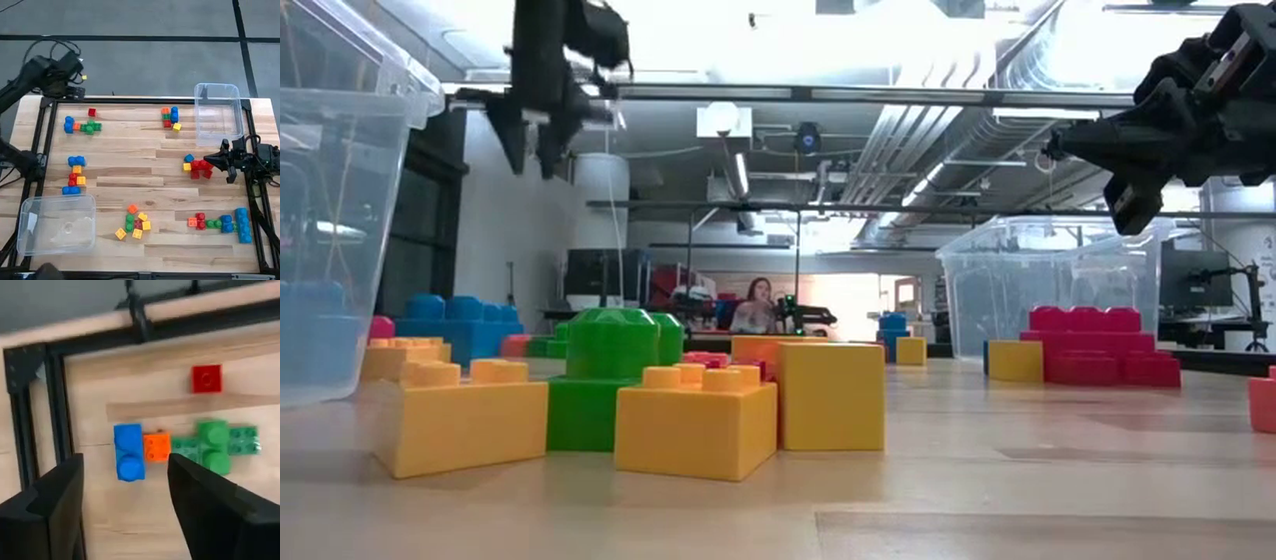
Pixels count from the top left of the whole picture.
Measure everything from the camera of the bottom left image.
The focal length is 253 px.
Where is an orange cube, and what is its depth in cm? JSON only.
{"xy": [156, 446], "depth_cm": 30.6}
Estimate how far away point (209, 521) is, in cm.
7.2
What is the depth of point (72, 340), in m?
0.330
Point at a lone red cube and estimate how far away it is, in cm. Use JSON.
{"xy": [207, 379], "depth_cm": 28.7}
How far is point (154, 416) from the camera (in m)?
0.324
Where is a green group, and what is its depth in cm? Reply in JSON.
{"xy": [217, 442], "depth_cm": 27.8}
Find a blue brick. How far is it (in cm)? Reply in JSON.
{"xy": [128, 451], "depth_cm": 27.9}
